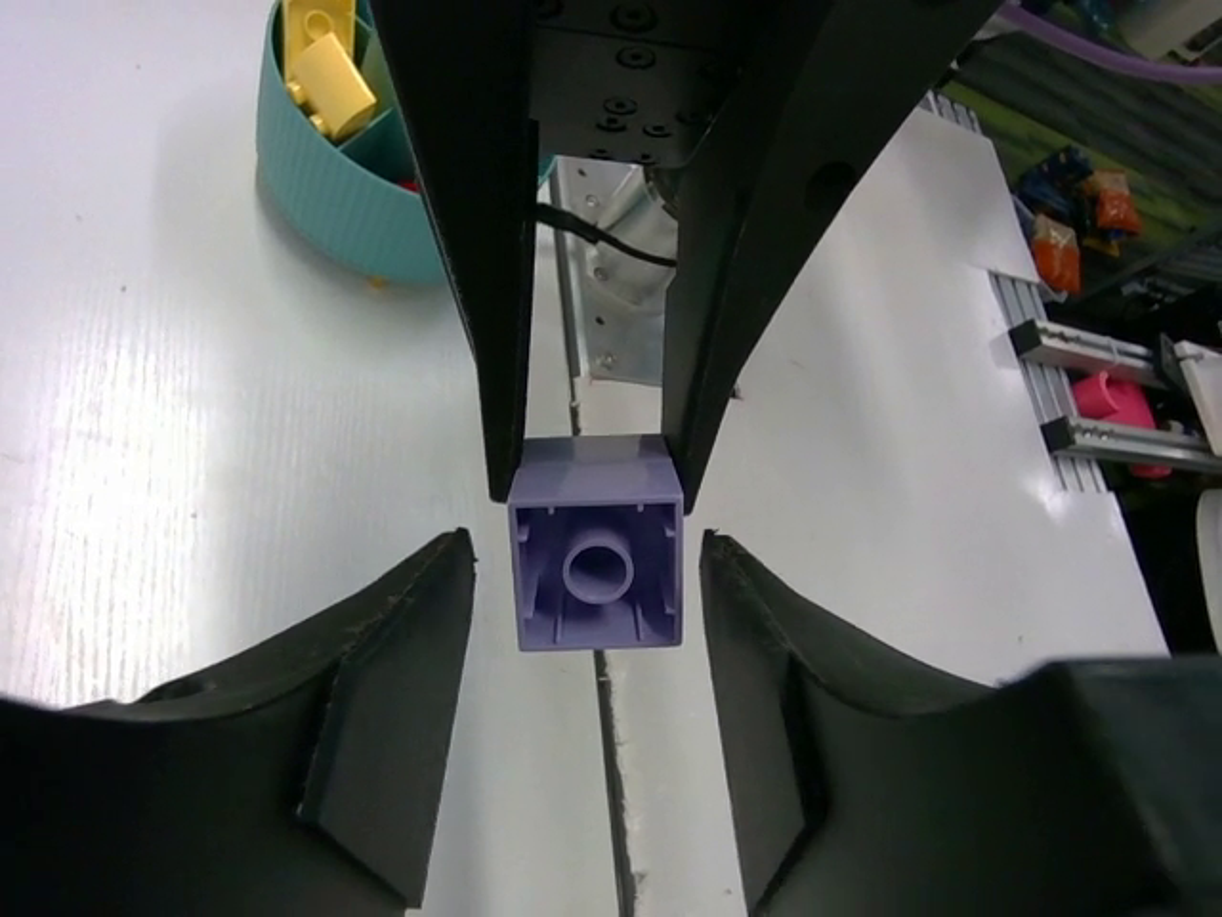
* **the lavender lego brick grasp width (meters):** 0.032
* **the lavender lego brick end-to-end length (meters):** 0.045
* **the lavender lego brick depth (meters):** 0.137
